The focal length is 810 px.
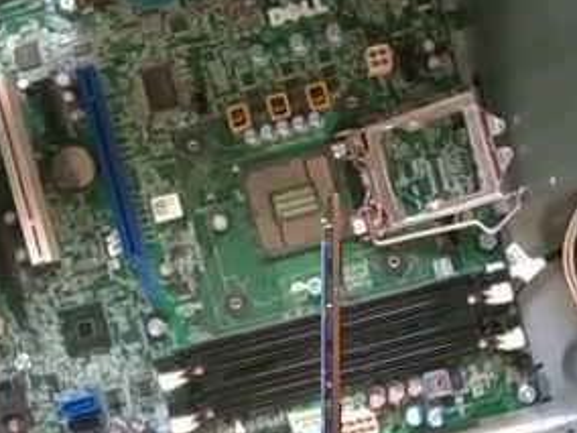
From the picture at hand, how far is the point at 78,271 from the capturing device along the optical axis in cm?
37.1

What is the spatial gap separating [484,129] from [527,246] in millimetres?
65

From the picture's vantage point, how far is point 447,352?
36.0cm

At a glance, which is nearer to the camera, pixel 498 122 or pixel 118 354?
pixel 498 122

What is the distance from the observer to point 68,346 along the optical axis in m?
0.370

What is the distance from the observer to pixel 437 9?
0.369 meters

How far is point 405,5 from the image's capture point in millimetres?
369

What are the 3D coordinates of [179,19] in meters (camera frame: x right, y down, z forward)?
(-0.050, -0.089, 0.373)

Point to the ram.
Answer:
[332, 399]

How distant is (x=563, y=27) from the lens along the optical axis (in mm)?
251

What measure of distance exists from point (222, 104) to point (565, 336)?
192 millimetres

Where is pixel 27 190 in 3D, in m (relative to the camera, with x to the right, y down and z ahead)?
(-0.117, -0.012, 0.360)

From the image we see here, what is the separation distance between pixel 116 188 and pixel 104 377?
0.289 feet

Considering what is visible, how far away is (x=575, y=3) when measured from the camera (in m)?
0.237

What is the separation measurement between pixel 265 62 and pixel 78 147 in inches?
3.67

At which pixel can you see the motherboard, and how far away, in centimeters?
[214,133], 37.1 centimeters

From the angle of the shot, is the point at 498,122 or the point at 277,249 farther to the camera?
the point at 277,249

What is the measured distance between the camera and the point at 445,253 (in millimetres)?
365
